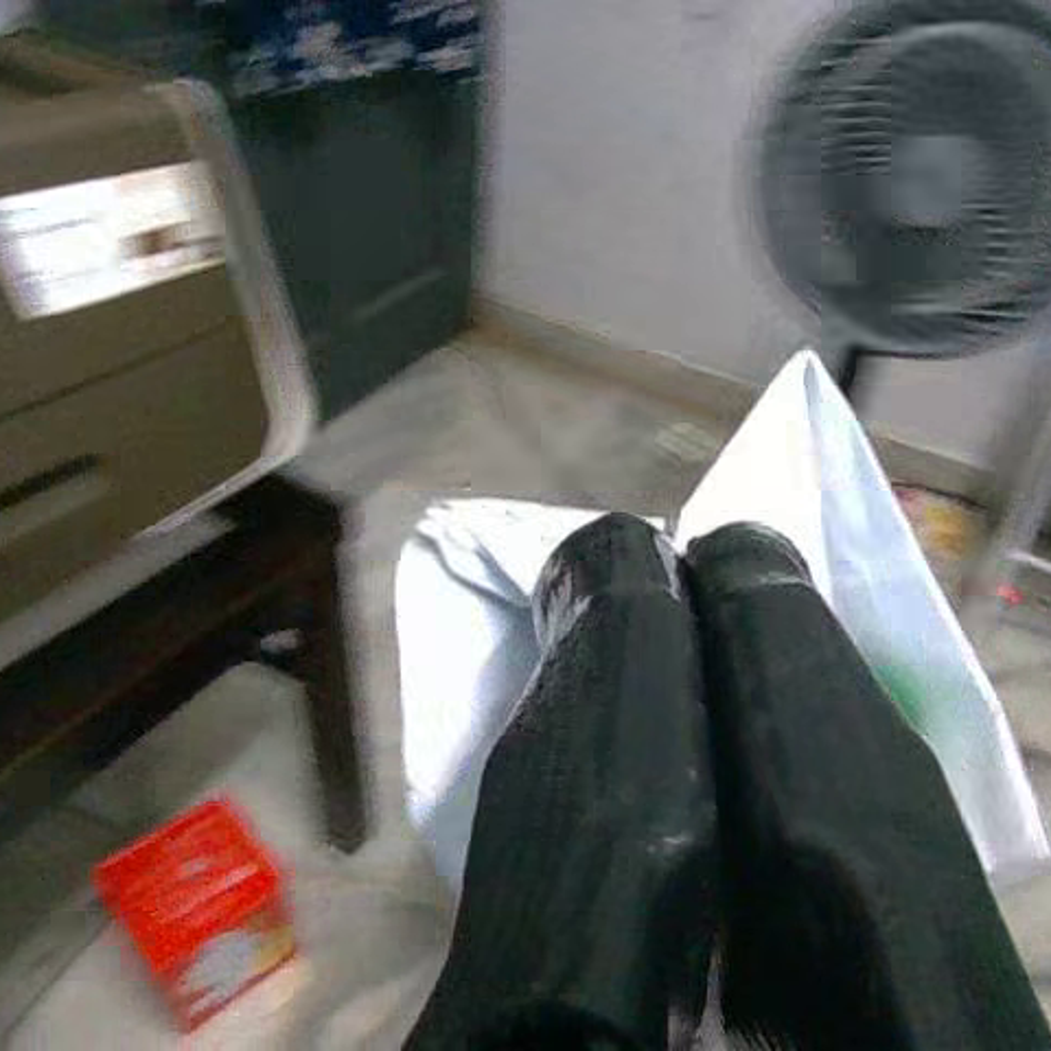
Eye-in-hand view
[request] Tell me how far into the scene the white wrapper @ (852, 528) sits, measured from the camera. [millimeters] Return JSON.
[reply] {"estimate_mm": 122}
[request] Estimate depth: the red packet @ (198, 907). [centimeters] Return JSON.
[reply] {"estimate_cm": 71.1}
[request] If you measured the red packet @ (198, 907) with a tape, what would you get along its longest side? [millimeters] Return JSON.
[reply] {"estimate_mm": 163}
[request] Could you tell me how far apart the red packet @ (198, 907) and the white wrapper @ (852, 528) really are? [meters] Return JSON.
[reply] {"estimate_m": 0.758}
